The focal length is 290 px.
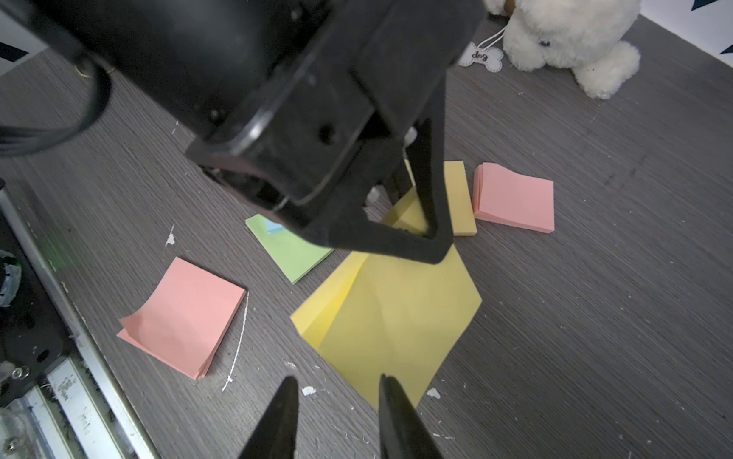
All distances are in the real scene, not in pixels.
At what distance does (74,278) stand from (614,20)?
55.8cm

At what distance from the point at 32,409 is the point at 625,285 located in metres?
0.530

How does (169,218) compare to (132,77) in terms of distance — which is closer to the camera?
(132,77)

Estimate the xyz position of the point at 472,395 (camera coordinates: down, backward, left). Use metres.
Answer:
(0.129, -0.247, -0.087)

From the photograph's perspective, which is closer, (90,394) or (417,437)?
(417,437)

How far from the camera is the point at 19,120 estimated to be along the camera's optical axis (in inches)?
11.82

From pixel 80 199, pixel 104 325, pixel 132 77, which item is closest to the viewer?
pixel 132 77

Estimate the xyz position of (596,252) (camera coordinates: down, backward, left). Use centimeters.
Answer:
(2.0, -29.3, -21.9)

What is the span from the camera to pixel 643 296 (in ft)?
0.926

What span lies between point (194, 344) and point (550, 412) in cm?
30.0

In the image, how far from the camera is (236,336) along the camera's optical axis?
0.249m

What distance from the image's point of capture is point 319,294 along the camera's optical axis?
109 mm

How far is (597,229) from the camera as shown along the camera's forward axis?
300 millimetres

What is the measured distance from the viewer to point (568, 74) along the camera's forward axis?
363 millimetres

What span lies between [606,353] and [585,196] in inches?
5.50

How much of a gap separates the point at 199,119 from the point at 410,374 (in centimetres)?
12.9

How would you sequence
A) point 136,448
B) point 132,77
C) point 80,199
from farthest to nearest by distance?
point 80,199 > point 136,448 > point 132,77

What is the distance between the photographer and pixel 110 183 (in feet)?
0.933

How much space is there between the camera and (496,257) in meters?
0.285

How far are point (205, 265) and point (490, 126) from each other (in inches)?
13.09

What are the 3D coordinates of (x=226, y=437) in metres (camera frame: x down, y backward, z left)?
(0.158, -0.225, 0.115)

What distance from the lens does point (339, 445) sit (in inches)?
9.01
